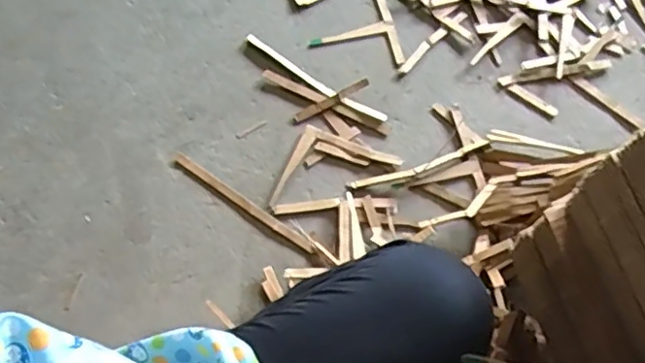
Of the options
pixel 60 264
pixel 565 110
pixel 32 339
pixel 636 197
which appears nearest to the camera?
pixel 32 339

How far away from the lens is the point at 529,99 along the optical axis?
3.118 feet

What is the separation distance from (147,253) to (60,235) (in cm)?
12.5

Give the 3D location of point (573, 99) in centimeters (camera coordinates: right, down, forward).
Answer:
(38.8, -12.7, 94.8)

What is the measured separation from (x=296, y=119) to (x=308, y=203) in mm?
136

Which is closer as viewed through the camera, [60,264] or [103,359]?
[103,359]

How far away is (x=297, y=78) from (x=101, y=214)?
1.160 feet

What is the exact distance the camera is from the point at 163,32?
0.969 metres

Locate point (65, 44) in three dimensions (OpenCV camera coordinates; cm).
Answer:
(-41.1, -22.0, 98.2)

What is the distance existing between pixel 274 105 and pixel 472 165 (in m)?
0.312

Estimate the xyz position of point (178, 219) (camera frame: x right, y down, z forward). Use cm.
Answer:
(-20.7, 5.5, 87.8)

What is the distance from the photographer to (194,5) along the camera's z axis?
3.213 feet

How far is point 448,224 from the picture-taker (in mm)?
866

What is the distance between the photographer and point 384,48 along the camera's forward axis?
3.208 ft

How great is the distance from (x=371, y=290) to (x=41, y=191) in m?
0.613

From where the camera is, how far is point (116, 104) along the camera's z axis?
94.7 cm

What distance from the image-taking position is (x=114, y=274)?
0.843 metres

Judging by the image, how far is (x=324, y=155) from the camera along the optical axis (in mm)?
915

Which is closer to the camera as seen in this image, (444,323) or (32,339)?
(32,339)

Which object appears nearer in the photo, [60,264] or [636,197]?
[636,197]

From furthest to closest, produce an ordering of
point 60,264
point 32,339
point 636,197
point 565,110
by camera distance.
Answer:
point 565,110 > point 60,264 > point 636,197 > point 32,339

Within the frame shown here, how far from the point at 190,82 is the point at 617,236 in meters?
0.692

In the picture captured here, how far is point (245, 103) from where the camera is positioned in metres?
0.943
